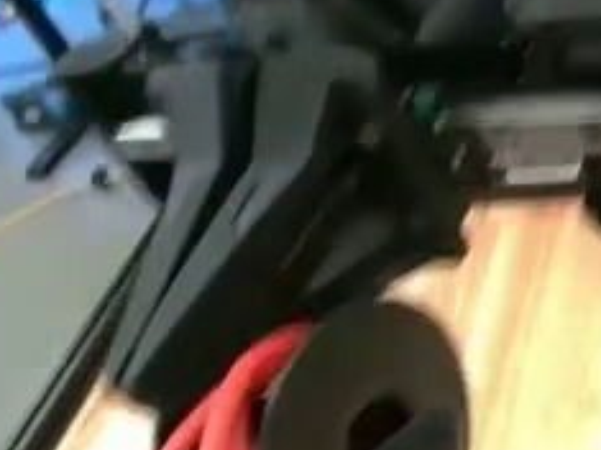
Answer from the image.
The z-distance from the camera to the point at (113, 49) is 24 centimetres.
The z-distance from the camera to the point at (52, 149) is 302 centimetres.
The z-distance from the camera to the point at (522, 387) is 44 centimetres.
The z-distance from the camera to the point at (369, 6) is 19 centimetres.
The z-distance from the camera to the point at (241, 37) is 20 centimetres.
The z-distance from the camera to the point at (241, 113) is 19 centimetres.
